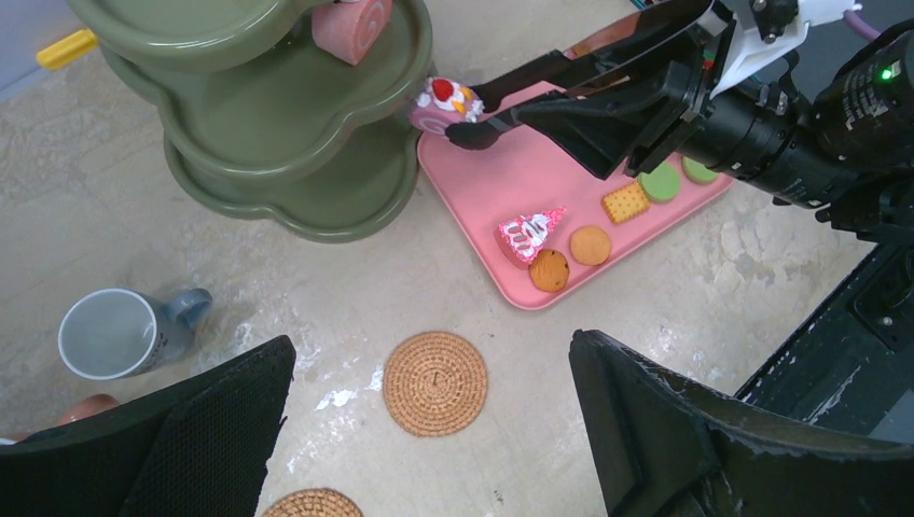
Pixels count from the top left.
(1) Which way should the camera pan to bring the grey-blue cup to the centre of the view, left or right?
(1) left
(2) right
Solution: (1) left
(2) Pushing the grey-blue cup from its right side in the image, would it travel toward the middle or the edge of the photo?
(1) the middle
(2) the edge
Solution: (2) the edge
